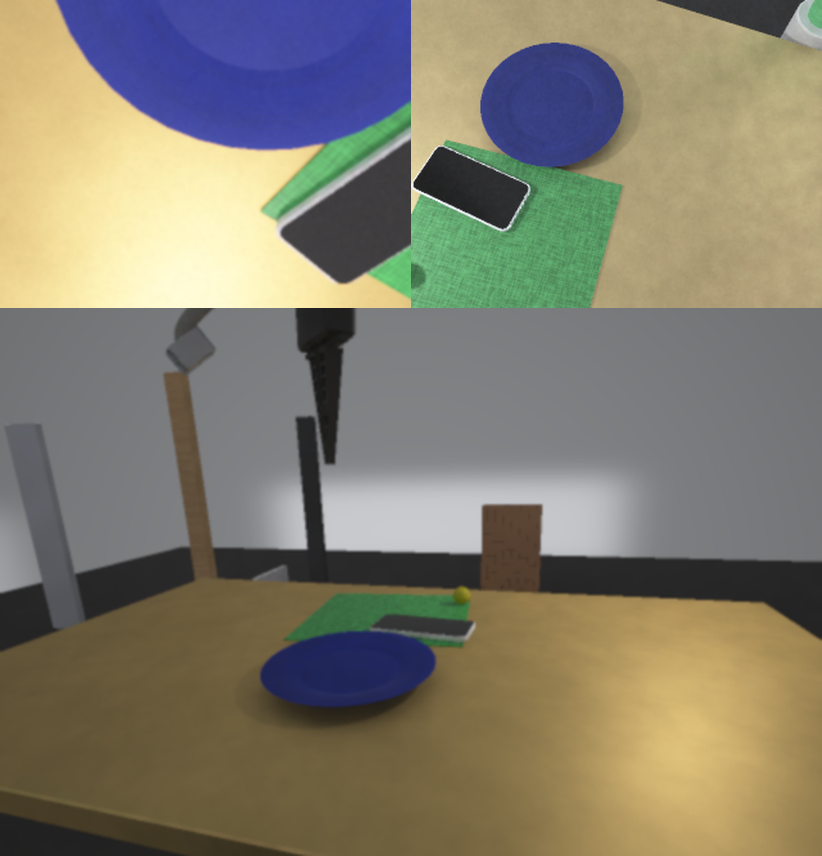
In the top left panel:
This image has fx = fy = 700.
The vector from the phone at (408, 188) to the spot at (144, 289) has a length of 0.196 m.
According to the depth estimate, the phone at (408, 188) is 0.423 m from the camera.
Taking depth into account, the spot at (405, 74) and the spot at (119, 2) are 0.154 m apart.
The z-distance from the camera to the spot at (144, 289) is 0.495 m.
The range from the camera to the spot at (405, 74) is 0.372 m.
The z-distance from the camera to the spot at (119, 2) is 0.358 m.
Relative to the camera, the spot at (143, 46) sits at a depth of 0.372 m.
